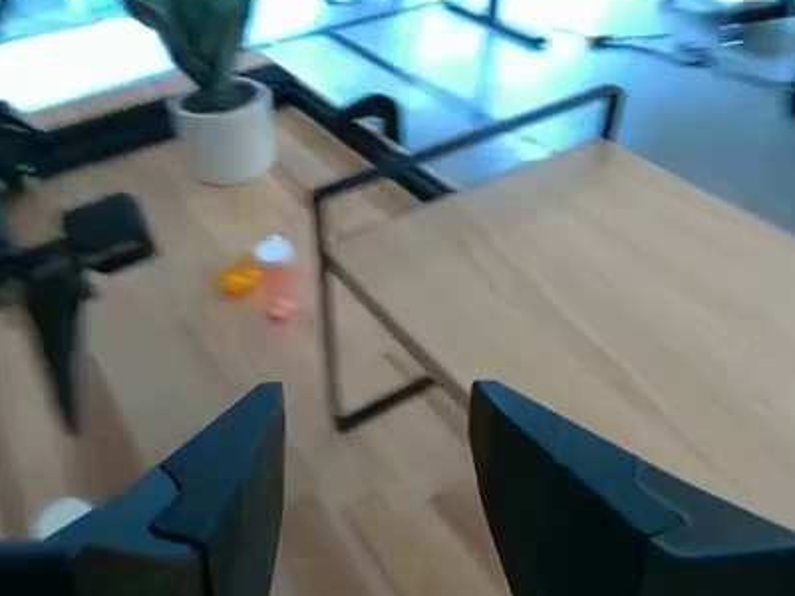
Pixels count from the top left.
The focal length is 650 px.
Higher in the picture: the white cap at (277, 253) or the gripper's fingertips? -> the white cap at (277, 253)
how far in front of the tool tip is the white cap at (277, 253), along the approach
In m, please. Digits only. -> 0.352
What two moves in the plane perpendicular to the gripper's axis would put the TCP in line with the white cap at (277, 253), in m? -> left by 0.047, down by 0.079
